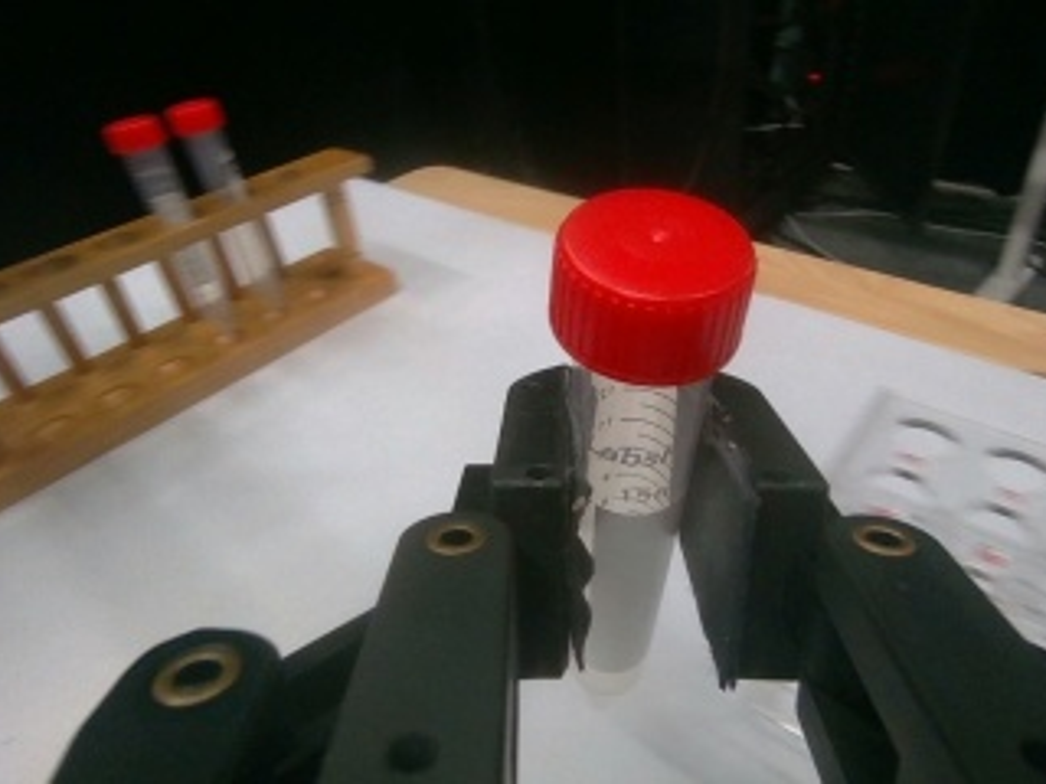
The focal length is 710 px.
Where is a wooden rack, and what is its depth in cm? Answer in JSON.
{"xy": [8, 449], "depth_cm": 32.0}
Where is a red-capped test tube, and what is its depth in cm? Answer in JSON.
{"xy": [652, 249], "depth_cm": 6.1}
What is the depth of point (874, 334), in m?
0.37
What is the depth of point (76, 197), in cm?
101.1
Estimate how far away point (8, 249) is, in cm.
95.8
